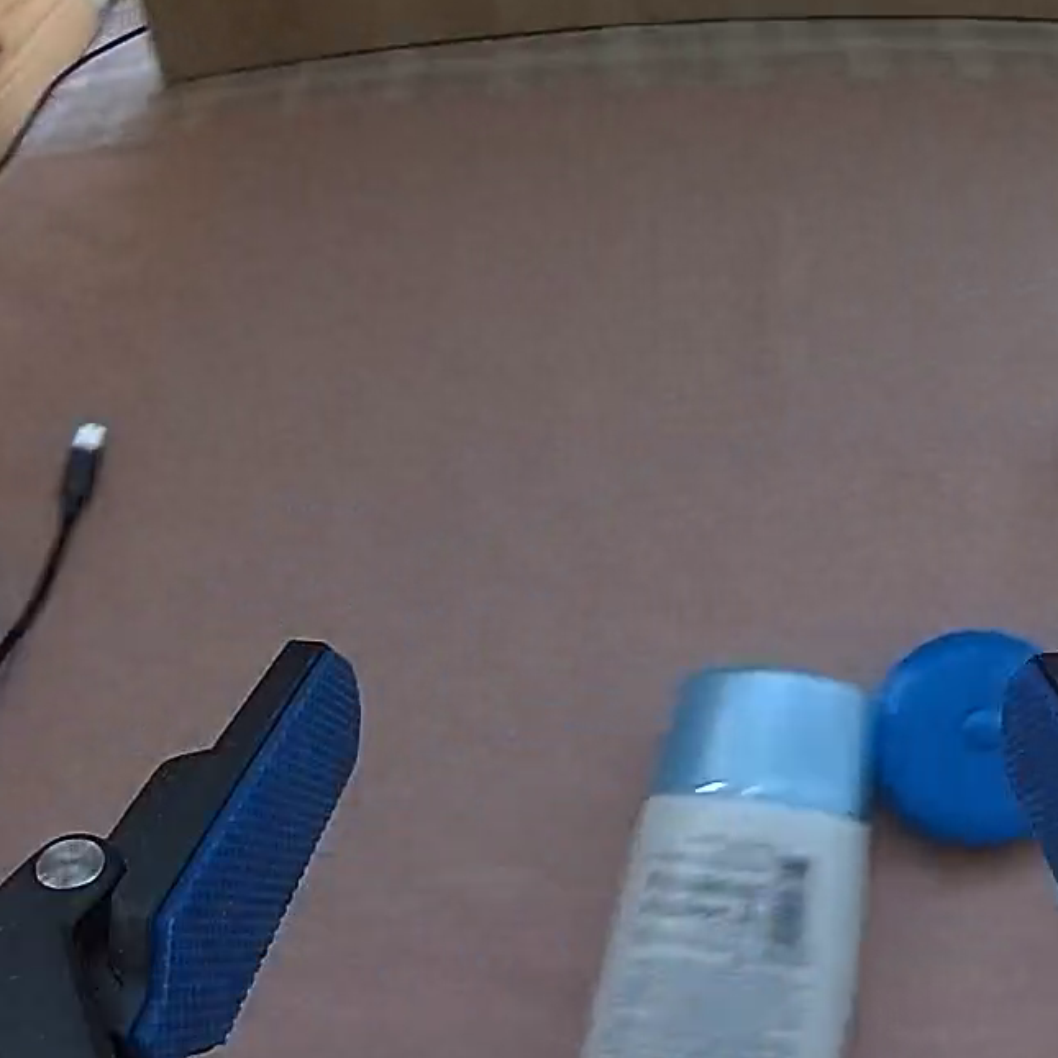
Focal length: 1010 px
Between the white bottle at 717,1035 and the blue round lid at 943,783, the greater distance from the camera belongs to the blue round lid.
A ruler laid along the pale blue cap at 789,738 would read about 4.2 cm.
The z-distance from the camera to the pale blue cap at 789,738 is 19.0 cm.
